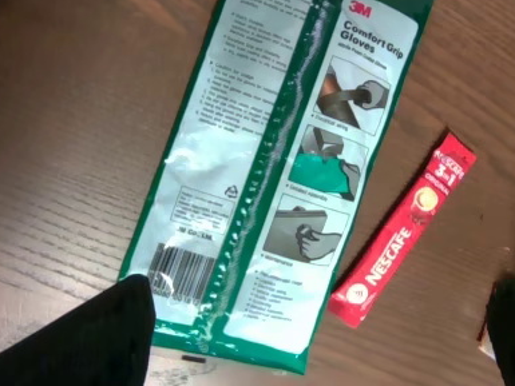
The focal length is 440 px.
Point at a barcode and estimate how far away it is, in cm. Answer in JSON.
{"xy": [178, 271], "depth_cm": 26.8}
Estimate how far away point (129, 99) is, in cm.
26.7
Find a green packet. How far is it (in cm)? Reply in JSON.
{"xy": [321, 12], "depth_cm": 28.2}
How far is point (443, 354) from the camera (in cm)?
34.4
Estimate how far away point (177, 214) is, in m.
0.268
